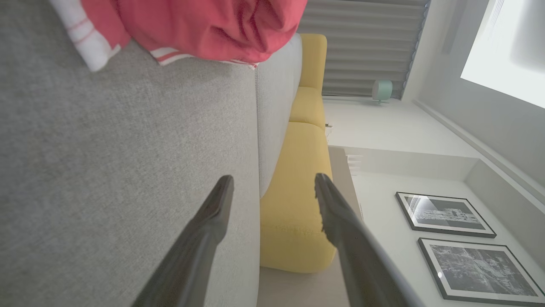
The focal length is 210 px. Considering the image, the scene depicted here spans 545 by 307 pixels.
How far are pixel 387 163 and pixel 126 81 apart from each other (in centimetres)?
232.0

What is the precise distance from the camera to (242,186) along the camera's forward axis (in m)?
0.338

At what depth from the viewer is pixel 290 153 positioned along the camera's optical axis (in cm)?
128.5

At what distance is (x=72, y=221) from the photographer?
98 millimetres

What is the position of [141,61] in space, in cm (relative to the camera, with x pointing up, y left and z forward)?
(6.2, 7.9, 12.3)

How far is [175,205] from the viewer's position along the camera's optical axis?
172mm

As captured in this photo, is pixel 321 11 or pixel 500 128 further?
pixel 321 11

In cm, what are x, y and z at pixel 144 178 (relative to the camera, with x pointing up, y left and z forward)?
(-1.1, 8.6, 13.8)

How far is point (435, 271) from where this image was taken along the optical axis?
123.2cm

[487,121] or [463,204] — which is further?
[487,121]

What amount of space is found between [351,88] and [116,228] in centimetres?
397.9

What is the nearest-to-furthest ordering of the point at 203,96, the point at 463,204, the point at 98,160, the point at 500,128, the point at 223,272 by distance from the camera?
the point at 98,160, the point at 203,96, the point at 223,272, the point at 463,204, the point at 500,128

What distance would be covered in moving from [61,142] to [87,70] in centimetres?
3.6

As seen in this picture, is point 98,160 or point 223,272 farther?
point 223,272

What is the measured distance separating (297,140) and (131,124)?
52.85 inches

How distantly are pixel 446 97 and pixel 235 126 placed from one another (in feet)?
11.911

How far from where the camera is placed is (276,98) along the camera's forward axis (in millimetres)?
756

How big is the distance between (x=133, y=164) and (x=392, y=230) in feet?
5.812

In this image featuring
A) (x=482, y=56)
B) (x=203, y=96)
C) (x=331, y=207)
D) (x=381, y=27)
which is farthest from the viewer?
(x=381, y=27)

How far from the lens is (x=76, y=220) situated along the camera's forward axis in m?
0.100

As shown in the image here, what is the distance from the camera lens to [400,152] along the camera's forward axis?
1990 millimetres

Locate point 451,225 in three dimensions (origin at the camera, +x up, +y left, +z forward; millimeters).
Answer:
(-476, -1351, 1525)

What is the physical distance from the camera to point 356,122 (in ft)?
8.528
